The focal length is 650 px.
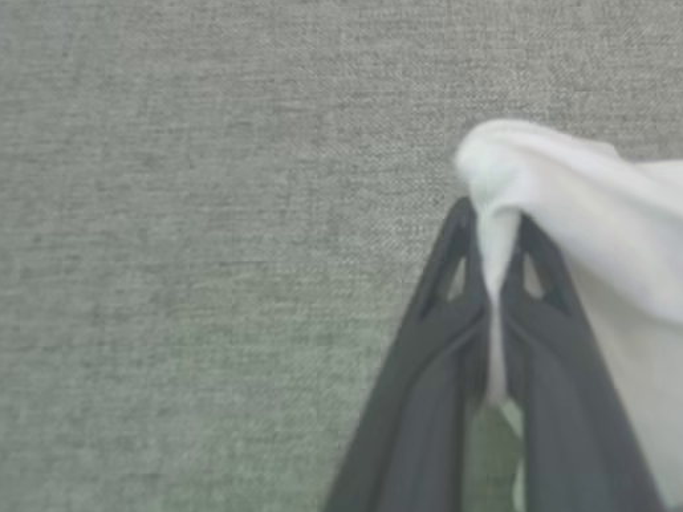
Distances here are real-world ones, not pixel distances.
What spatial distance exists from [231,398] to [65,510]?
3.1 cm

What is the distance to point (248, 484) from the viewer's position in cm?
12.1

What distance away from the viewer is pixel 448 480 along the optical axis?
64 millimetres

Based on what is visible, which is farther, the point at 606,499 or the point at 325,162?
the point at 325,162

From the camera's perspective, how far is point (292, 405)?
0.401ft

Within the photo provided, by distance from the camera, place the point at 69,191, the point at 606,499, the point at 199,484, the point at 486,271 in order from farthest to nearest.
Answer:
the point at 69,191, the point at 199,484, the point at 486,271, the point at 606,499

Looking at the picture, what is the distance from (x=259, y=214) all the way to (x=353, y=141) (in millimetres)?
23

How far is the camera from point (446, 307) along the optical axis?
79 mm

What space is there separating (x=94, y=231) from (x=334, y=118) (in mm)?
50

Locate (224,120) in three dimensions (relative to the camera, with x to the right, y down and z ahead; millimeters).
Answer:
(-24, -29, 144)

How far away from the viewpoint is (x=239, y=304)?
130 millimetres

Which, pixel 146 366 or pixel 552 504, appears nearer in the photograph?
pixel 552 504

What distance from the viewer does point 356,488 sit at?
2.48 inches

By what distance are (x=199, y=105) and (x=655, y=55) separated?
0.325 ft

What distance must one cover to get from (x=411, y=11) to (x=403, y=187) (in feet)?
0.147

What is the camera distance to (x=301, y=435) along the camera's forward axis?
12.0 centimetres

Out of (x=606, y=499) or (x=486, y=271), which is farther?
(x=486, y=271)

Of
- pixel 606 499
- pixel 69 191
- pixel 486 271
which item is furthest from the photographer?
pixel 69 191

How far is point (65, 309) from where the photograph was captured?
0.453ft

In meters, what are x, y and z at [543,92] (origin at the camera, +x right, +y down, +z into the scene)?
(0.041, -0.034, 0.128)

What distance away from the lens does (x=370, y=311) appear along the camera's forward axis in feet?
0.404

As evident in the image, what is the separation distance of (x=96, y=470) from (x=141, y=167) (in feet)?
0.185

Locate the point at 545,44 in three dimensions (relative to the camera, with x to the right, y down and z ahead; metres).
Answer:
(0.043, -0.046, 0.132)
